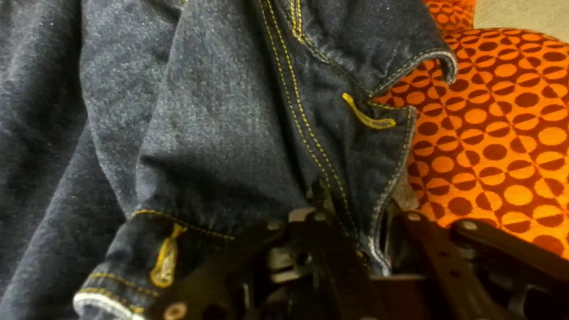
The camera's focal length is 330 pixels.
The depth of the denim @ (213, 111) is 15 cm.
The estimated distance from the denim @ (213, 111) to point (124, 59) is 7 cm.
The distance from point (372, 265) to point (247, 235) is 6 cm.
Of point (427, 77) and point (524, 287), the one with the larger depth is point (427, 77).
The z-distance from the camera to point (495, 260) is 11 cm.
